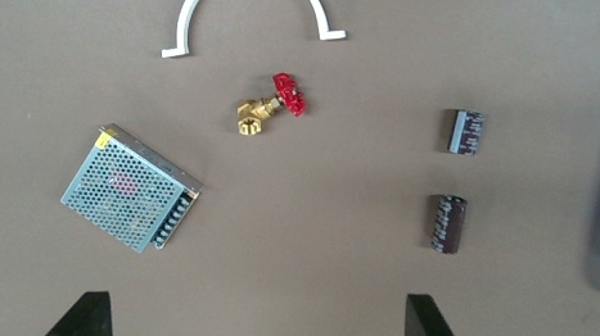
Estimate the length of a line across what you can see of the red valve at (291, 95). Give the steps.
Real span ≈ 4.8 cm
Endpoints: (275, 74), (302, 110)
Span in pixels = sqrt((302 - 275)^2 + (110 - 74)^2) = 45 px
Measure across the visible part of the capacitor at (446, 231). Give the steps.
Real span ≈ 6.8 cm
Endpoints: (442, 253), (454, 195)
Span in pixels = sqrt((454 - 442)^2 + (253 - 195)^2) = 59 px
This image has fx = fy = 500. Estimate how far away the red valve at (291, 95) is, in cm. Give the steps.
Distance = focal length * real span / span in pixels = 500 * 4.8 / 45 = 53.3 cm
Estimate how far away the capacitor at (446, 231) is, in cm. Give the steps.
Distance = focal length * real span / span in pixels = 500 * 6.8 / 59 = 57.6 cm
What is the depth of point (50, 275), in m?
0.622
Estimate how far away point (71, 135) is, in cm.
59.0
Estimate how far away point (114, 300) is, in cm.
62.5
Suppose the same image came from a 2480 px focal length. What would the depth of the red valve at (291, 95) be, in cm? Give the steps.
Distance = focal length * real span / span in pixels = 2480 * 4.8 / 45 = 264.5 cm
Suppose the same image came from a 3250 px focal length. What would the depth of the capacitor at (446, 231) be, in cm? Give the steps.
Distance = focal length * real span / span in pixels = 3250 * 6.8 / 59 = 374.6 cm
